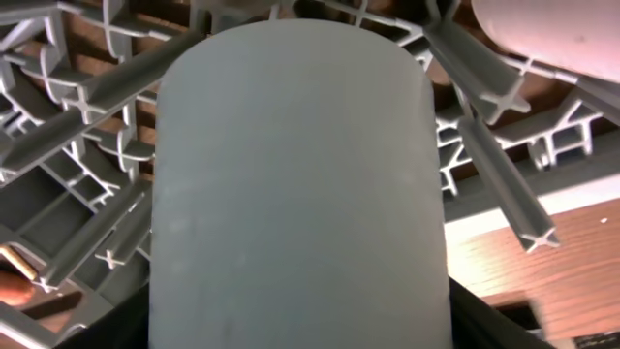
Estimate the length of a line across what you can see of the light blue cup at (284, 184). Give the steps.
Physical size ~ 6.7 cm
Opposite edges: (154, 184), (439, 184)
Size in pixels = 439 - 154 = 285 px
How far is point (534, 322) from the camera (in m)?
0.274
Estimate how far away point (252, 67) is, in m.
0.063
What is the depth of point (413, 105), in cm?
7.2
